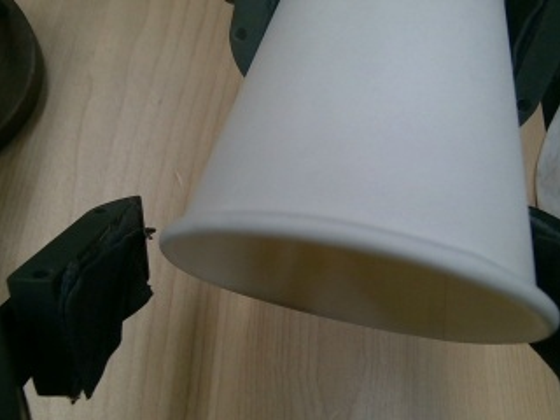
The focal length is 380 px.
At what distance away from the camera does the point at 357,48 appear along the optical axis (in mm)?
63

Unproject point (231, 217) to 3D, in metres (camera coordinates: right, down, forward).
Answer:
(-0.007, 0.001, 0.055)

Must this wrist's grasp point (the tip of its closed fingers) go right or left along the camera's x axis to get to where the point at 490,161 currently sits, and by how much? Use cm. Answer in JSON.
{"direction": "right", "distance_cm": 2.6}

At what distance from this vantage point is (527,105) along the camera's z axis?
0.083 m

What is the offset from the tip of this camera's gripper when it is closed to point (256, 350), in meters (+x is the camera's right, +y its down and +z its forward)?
(-0.016, 0.051, 0.045)

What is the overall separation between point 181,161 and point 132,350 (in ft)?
0.274

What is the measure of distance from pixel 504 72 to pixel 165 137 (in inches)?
5.63

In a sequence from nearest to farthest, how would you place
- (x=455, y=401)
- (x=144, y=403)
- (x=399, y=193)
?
1. (x=399, y=193)
2. (x=144, y=403)
3. (x=455, y=401)

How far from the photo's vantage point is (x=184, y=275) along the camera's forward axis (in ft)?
0.527

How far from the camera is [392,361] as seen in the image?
17.0 cm

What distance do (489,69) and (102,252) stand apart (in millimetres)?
79

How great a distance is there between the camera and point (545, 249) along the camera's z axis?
74 millimetres

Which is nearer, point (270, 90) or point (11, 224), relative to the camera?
point (270, 90)

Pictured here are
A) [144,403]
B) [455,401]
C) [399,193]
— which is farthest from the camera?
[455,401]

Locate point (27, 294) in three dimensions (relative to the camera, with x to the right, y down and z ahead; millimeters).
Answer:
(-41, 14, 61)

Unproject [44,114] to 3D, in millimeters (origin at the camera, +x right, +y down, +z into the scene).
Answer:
(-106, -43, 167)

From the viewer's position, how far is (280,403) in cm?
15.4

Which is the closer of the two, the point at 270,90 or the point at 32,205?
the point at 270,90

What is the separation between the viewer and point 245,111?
0.068 meters

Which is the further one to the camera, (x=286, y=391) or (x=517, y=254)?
(x=286, y=391)

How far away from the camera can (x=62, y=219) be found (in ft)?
0.512

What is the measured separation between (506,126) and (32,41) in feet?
0.625

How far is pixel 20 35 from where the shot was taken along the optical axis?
0.539 feet

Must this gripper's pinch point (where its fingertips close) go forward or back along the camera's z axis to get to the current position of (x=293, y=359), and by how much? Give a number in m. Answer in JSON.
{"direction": "forward", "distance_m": 0.047}

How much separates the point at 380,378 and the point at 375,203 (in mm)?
141

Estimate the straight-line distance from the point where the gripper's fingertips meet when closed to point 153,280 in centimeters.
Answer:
7.7

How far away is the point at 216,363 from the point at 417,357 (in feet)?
0.296
